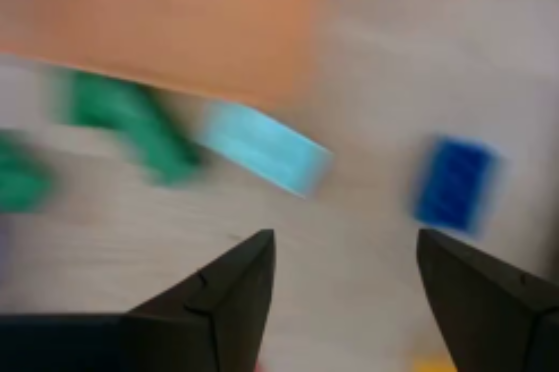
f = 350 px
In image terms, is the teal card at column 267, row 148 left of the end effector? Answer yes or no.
yes
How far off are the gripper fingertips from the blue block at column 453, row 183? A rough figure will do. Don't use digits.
one hundred fifteen millimetres
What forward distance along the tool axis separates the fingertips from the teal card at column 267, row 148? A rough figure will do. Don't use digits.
one hundred two millimetres
